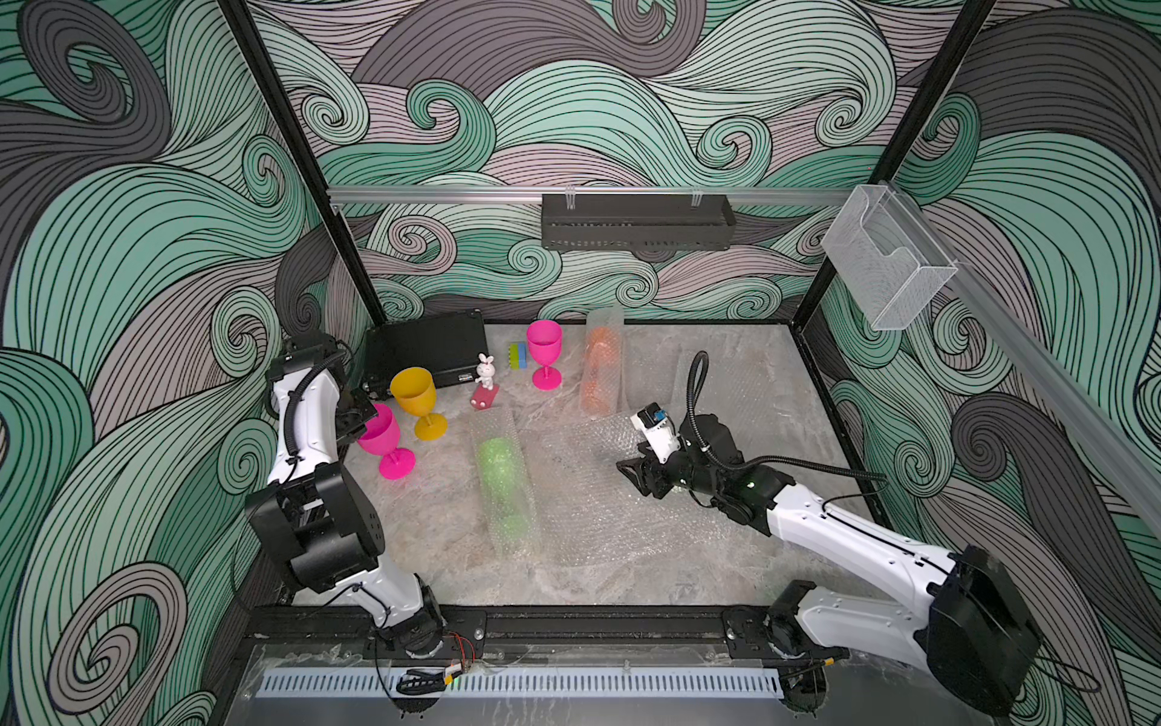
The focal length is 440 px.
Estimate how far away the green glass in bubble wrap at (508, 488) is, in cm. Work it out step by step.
Physical span ≈ 28.6 cm
Opposite edges: (494, 416), (523, 561)
Span in the image = √((523 − 494)² + (561 − 416)²) = 148 px
Distance = focal length × physical span / span in the image = 440 × 28.6 / 148 = 85.0 cm
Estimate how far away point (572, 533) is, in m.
0.85
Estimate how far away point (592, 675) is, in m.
0.71
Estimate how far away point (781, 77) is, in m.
0.81
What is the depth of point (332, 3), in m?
0.73
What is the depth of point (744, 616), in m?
0.75
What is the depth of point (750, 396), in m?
1.07
